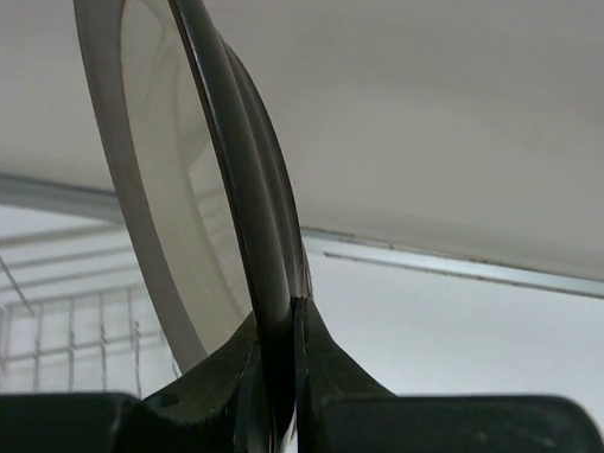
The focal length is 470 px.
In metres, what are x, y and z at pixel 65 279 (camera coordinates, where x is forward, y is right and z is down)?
(0.529, -0.269, 0.060)

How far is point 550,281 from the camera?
593mm

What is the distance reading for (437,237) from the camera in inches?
23.91

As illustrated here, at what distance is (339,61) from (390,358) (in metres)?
0.310

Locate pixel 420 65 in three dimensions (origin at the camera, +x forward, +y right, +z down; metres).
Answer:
(0.434, 0.108, -0.147)

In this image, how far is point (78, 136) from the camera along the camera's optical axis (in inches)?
21.58

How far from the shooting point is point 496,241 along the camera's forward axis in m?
0.602

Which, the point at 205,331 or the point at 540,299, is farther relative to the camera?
the point at 540,299

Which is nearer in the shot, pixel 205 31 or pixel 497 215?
pixel 205 31

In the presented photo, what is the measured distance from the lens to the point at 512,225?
0.579 metres

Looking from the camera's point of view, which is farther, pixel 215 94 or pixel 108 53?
pixel 108 53

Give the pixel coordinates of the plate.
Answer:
[176,187]

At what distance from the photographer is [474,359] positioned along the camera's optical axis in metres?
0.512

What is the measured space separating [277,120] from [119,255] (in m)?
0.248

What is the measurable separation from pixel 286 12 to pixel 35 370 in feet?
1.369

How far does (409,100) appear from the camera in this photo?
46.2 cm

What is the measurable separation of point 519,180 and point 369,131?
181 mm

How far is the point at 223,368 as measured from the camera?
89 millimetres
